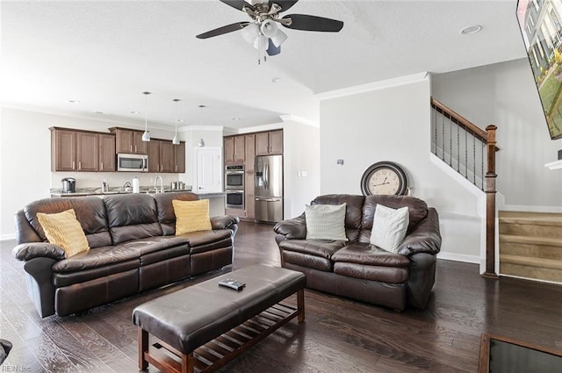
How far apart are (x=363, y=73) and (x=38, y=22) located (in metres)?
3.82

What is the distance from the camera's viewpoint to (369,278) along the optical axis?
2.62 meters

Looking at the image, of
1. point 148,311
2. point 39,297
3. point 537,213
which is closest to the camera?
point 148,311

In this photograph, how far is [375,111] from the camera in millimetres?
4672

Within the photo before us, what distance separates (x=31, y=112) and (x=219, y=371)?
6875 millimetres

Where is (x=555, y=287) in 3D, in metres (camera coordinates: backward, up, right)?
(-3.05, -1.09, 2.95)

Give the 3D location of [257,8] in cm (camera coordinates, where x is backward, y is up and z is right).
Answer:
(-195, 122, -16)

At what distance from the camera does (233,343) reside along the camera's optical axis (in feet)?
6.59

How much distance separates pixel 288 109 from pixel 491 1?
411 cm

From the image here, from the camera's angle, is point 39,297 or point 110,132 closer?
point 39,297

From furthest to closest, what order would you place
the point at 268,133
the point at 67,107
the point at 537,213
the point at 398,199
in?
the point at 268,133 → the point at 67,107 → the point at 537,213 → the point at 398,199

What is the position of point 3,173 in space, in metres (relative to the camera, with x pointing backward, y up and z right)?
(-5.61, 0.26, -5.48)

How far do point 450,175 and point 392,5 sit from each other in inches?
101

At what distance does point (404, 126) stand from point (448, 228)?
165 cm

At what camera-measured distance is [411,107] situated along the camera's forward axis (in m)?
4.34

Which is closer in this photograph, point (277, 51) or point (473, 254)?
point (277, 51)

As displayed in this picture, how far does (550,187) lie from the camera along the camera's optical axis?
4410mm

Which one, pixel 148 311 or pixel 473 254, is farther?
pixel 473 254

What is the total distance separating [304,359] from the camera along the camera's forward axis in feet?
6.13

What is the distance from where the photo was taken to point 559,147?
169 inches

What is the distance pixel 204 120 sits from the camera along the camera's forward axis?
7461 millimetres

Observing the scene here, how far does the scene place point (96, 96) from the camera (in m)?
5.21

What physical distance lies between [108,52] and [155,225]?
7.15 feet
